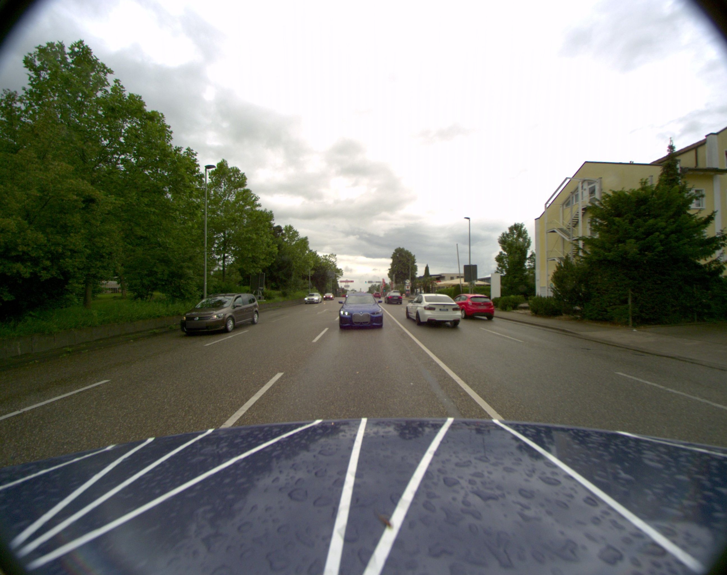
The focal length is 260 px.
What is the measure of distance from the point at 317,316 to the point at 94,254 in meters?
11.2

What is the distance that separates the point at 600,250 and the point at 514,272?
1138 inches

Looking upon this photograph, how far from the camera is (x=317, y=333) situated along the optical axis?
407 inches

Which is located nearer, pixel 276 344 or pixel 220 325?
pixel 276 344

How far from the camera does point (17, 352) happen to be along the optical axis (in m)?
6.48

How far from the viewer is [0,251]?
19.5 feet

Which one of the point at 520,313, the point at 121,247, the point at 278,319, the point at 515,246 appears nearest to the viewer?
the point at 121,247

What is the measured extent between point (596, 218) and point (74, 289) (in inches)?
763

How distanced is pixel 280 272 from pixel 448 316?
24.4 m

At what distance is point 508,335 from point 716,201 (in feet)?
82.2

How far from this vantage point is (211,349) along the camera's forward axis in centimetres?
791

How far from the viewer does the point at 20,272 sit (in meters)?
6.23

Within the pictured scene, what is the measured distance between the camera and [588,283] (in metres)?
11.8

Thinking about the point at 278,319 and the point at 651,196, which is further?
the point at 278,319

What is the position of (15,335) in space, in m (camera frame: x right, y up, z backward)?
(-9.16, -1.18, -6.68)

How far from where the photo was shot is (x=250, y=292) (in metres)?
24.9

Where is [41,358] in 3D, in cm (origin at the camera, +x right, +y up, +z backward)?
(-869, -183, -685)

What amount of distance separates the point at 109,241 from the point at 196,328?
4314 mm

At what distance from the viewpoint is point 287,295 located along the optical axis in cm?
3355

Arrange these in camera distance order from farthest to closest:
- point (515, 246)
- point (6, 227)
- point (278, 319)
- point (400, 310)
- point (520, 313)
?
1. point (515, 246)
2. point (400, 310)
3. point (520, 313)
4. point (278, 319)
5. point (6, 227)

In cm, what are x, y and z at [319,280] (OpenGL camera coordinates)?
(-1099, 235, -6194)

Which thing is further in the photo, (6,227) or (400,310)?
(400,310)

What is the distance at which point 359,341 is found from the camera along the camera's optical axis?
27.4 feet
